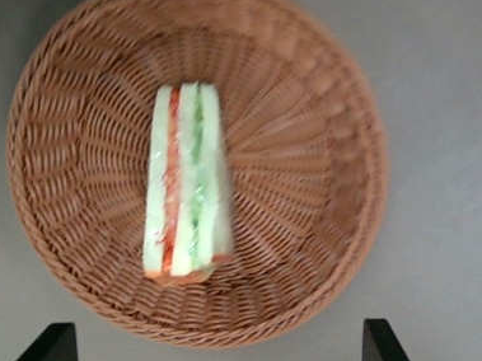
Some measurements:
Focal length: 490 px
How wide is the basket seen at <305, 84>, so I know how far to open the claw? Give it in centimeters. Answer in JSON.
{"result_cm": 29.7}

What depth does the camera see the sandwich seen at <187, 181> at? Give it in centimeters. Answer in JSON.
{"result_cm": 35.7}

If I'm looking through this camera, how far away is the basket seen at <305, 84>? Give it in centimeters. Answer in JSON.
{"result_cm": 39.8}

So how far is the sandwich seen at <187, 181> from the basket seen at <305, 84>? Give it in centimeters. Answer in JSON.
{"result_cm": 12.3}

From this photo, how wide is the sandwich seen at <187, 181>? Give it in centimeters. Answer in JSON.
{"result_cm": 6.3}

